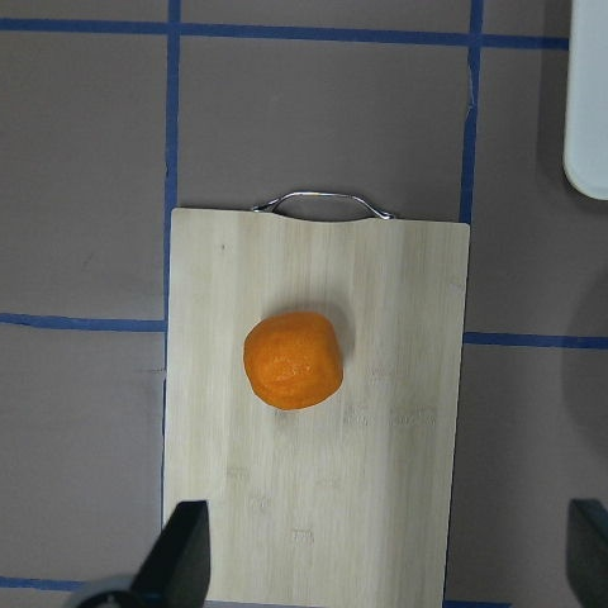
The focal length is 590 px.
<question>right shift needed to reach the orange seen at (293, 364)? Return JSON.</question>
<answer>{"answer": false}</answer>
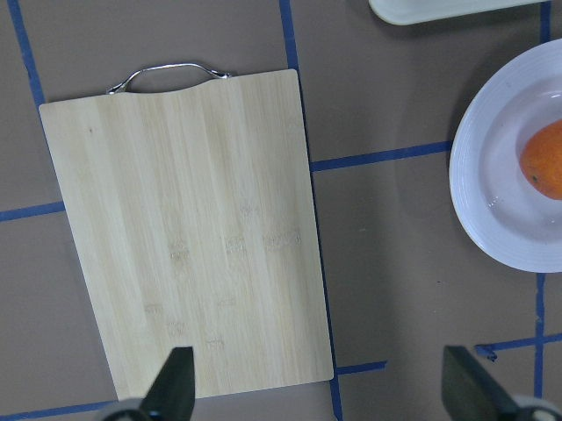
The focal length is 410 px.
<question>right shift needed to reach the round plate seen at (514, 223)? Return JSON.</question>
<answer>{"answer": true}</answer>
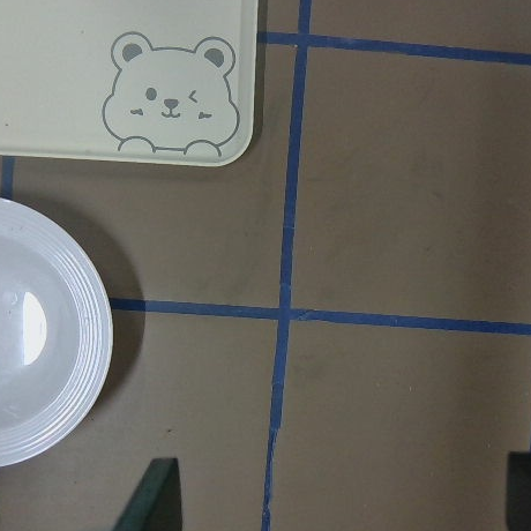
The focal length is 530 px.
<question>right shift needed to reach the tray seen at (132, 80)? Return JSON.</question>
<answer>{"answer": false}</answer>
